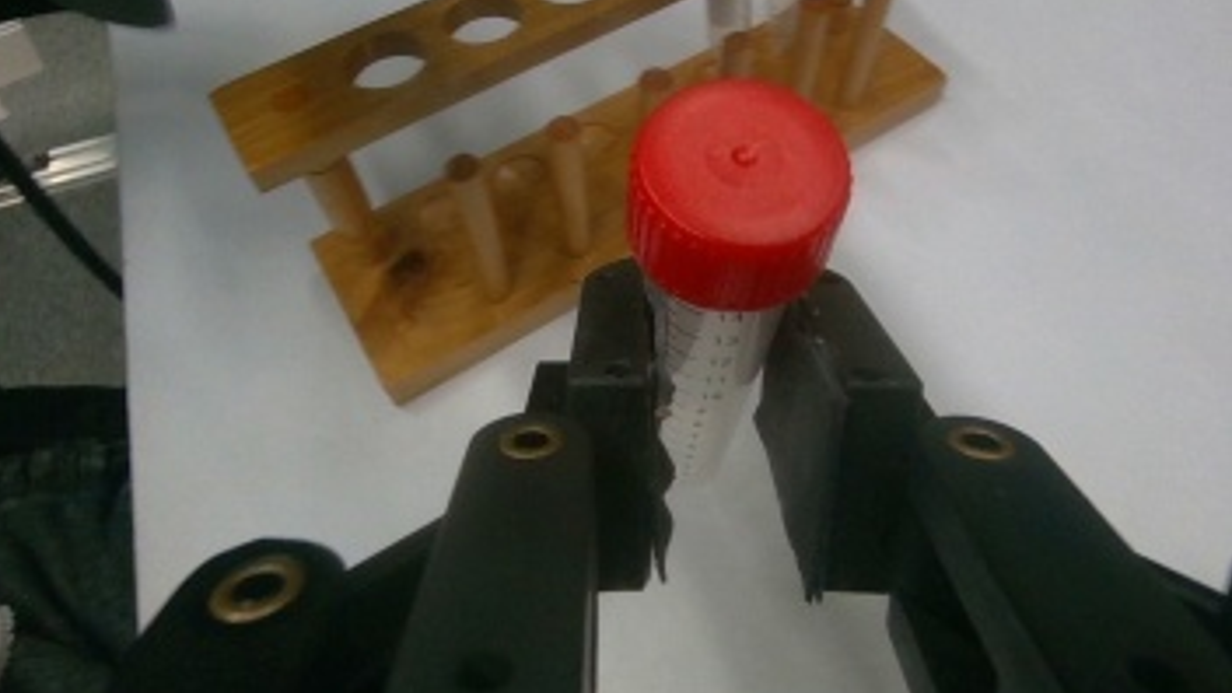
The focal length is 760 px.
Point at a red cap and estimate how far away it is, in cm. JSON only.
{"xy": [736, 187], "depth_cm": 6.7}
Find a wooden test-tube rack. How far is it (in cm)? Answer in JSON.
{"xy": [421, 285], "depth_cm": 24.9}
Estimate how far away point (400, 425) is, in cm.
23.8
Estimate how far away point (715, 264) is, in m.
0.068
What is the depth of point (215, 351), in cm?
25.3
